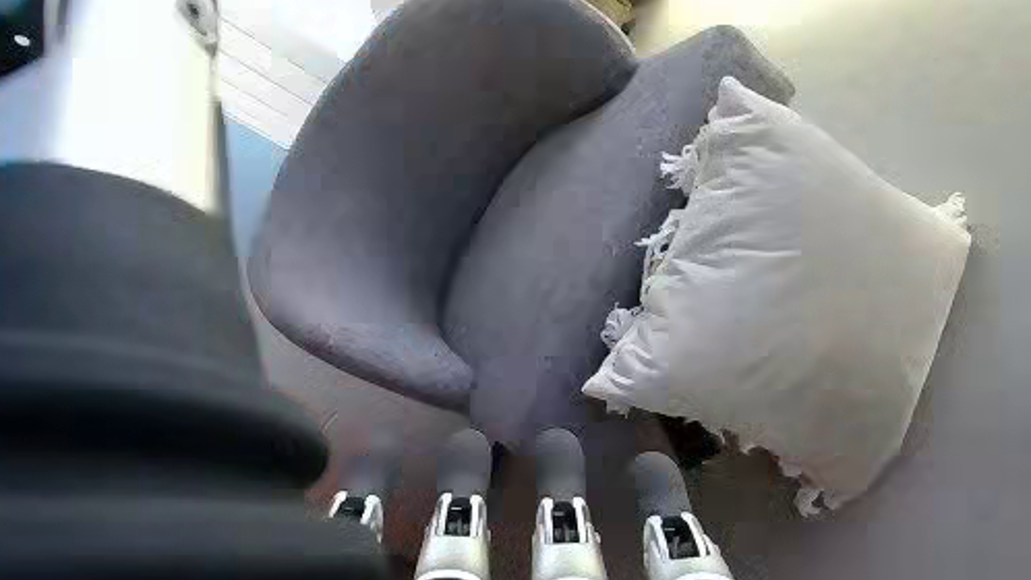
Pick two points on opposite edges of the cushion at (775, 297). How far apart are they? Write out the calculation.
True size: about 31.8 cm
Edge pixels: (673, 243), (923, 376)
Size in the image = sqrt((923 - 673)^2 + (376 - 243)^2) = 283 px
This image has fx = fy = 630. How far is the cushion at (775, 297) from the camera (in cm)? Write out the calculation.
Distance from the camera = focal length * true size / size in the image = 630 * 31.8 / 283 = 70.8 cm
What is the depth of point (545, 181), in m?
1.037
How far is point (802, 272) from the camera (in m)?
0.684
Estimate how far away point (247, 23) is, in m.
2.046
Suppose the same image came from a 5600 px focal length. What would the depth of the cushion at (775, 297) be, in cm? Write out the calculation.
Distance from the camera = focal length * true size / size in the image = 5600 * 31.8 / 283 = 629.3 cm
